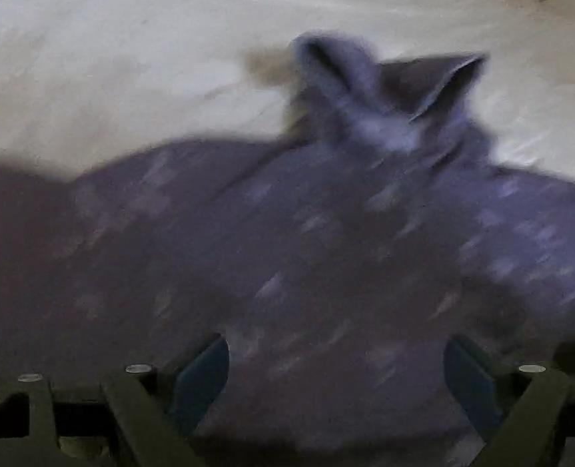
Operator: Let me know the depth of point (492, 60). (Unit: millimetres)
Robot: 767 mm.
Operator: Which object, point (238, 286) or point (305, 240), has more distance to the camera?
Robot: Point (305, 240).
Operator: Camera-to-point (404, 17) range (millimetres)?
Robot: 899 mm.
